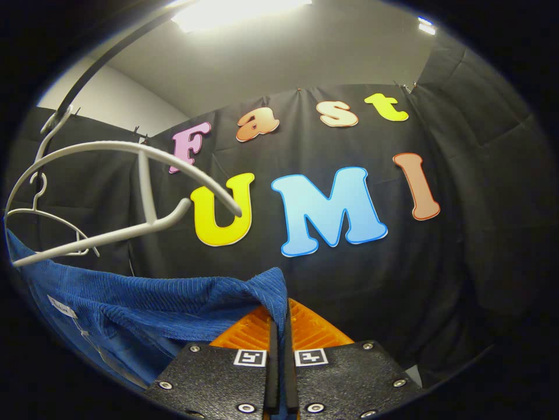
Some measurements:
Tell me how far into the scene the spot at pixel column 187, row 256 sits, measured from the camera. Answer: 0.702 m
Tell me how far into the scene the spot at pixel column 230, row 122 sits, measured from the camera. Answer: 0.884 m
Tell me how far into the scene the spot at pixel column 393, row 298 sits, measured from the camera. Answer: 0.485 m
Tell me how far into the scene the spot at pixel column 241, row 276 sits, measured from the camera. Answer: 0.619 m
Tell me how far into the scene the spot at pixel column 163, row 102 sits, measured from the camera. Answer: 1.777 m
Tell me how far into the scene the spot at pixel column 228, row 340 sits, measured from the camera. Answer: 0.075 m
